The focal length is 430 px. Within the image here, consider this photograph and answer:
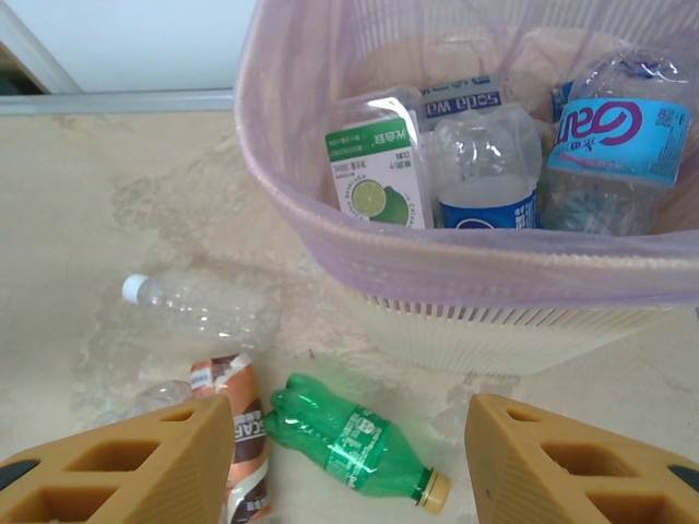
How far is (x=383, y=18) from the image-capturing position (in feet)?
1.030

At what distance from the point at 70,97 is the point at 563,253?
762mm

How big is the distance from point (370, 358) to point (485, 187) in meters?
0.235

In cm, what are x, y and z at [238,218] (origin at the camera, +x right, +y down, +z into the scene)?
(-13.0, -4.9, 51.6)

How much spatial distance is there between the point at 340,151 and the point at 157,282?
0.270 metres

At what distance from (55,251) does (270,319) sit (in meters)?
0.311

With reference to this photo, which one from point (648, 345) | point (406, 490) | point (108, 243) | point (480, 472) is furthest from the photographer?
point (108, 243)

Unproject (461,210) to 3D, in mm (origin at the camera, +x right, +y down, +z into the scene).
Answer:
(66, -28, 249)

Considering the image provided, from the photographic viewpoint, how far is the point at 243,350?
17.49 inches

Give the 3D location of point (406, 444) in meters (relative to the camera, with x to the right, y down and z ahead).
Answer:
(0.049, 0.150, 0.347)

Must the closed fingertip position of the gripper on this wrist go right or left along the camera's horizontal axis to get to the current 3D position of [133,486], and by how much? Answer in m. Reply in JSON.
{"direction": "left", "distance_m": 0.030}

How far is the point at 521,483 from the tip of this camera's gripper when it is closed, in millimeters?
38

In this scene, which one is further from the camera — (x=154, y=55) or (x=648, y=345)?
(x=154, y=55)

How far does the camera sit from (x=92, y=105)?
64.2 centimetres

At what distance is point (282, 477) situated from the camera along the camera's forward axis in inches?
15.25

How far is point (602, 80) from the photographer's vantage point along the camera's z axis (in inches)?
9.07

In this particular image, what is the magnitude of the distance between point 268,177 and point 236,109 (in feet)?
0.128

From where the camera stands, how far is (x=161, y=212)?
1.762 ft

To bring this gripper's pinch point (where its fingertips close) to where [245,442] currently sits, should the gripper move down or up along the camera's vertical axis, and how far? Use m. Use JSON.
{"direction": "down", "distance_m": 0.119}

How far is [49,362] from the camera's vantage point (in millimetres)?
468

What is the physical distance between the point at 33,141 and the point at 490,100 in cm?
64.7

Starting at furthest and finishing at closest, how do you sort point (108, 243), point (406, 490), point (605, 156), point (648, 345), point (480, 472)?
point (108, 243) > point (648, 345) > point (406, 490) > point (605, 156) > point (480, 472)

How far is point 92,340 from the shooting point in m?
0.473

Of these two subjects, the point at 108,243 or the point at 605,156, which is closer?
the point at 605,156

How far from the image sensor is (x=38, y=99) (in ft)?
2.185

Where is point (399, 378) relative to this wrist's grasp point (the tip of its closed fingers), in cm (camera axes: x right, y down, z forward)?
(4.9, 8.0, 31.8)

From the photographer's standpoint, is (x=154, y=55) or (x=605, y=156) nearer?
(x=605, y=156)
